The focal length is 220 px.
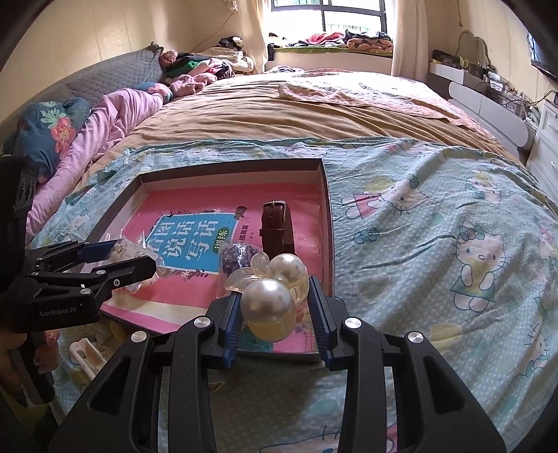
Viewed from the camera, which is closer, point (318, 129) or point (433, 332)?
point (433, 332)

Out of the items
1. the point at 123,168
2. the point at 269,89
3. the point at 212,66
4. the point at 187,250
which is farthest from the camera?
the point at 212,66

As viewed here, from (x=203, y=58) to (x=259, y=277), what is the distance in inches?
87.62

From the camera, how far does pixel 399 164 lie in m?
0.29

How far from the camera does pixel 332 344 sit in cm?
6.6

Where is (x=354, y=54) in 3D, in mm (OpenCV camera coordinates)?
(912, -2046, 1756)

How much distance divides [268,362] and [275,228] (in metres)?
0.10

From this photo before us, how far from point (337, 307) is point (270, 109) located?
612mm

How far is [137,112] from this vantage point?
755 millimetres

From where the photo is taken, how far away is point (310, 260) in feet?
0.65

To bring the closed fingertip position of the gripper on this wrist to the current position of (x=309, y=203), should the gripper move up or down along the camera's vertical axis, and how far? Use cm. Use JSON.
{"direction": "up", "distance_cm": 6.8}

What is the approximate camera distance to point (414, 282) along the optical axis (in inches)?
6.10

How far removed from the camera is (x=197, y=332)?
2.68 inches

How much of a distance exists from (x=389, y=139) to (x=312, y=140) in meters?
0.15

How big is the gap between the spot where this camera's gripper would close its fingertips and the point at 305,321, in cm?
5.1

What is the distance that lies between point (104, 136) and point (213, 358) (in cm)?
96.0

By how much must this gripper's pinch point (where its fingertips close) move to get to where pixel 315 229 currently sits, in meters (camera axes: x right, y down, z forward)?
(0.040, -0.036, 0.094)

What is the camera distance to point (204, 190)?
0.983 ft

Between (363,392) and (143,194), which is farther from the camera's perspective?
(143,194)

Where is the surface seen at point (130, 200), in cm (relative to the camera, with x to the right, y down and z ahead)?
(-23.8, -4.6, 28.8)

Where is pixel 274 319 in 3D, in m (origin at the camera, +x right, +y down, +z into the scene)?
(-0.001, 0.040, 0.088)

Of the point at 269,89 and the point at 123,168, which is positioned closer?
the point at 123,168

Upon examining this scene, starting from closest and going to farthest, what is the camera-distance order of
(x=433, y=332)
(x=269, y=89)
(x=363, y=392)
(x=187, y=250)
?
(x=363, y=392), (x=433, y=332), (x=187, y=250), (x=269, y=89)

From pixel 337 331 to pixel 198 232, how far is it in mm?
202

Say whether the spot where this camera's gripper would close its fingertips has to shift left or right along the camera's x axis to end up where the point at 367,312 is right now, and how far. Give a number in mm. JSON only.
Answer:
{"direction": "right", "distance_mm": 74}

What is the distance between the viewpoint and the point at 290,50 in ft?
6.29

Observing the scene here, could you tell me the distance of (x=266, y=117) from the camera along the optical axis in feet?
1.61
